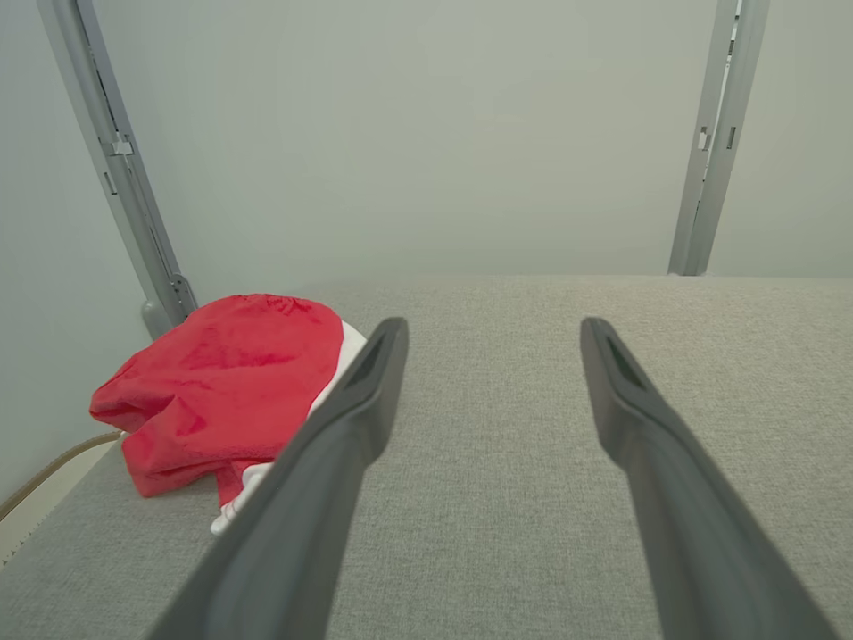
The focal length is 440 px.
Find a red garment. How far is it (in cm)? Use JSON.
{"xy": [207, 398], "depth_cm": 27.6}
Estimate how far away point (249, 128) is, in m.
0.72
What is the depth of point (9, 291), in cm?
50.1
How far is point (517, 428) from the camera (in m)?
0.29
